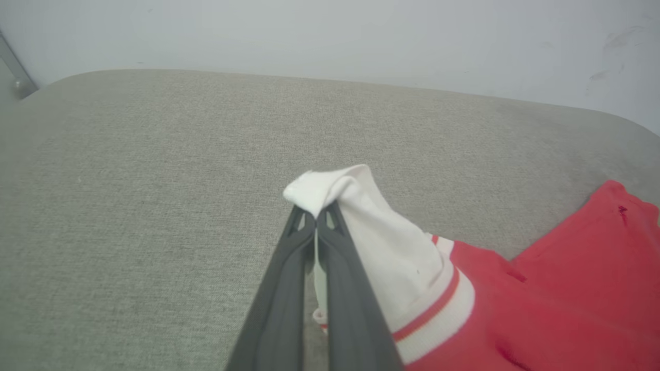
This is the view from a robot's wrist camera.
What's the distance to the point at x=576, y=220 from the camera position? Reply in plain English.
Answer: The camera is 0.230m from the point at x=576, y=220.
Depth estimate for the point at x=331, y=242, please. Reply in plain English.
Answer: The point at x=331, y=242 sits about 0.075m away.
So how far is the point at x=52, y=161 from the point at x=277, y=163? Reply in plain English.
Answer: About 0.206m, straight-line.
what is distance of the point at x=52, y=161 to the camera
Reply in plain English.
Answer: About 0.222m.
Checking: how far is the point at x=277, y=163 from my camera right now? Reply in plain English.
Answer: Roughly 0.244m.
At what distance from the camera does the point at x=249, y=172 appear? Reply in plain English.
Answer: 0.232m.
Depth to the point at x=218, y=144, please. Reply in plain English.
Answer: I'd estimate 0.257m.
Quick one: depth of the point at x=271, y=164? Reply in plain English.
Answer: 0.243m from the camera.
